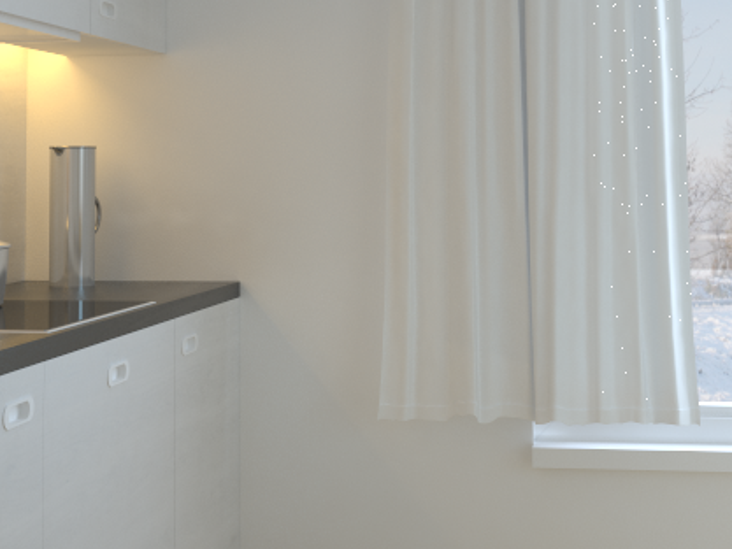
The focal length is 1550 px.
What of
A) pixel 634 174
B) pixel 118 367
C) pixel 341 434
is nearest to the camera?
pixel 118 367

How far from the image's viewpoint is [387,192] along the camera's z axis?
3965 millimetres

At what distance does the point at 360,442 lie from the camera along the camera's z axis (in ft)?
13.4

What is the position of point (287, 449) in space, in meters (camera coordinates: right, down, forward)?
(-0.20, 0.45, 4.12)

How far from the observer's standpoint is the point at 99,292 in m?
3.77

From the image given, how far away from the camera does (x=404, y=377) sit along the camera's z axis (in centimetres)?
396

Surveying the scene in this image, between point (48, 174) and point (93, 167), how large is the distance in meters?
0.26

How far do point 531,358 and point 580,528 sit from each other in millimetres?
454

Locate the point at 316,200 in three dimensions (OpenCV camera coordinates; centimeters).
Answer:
(-13, -19, 406)

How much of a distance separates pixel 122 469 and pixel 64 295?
25.1 inches

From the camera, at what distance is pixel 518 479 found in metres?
4.02

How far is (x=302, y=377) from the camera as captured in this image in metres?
4.09

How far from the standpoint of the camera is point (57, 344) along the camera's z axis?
2789mm

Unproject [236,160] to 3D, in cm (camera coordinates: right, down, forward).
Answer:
(-34, -30, 409)

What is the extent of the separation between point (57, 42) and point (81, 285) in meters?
0.63

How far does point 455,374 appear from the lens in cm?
392

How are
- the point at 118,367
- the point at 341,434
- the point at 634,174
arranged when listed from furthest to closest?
the point at 341,434, the point at 634,174, the point at 118,367

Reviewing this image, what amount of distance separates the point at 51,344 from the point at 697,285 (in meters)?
1.88

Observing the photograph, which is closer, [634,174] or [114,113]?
[634,174]

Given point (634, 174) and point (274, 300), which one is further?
point (274, 300)

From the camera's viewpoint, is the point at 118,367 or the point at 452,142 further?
the point at 452,142

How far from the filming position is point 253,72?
4.06 metres

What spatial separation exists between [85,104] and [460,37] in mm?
1034
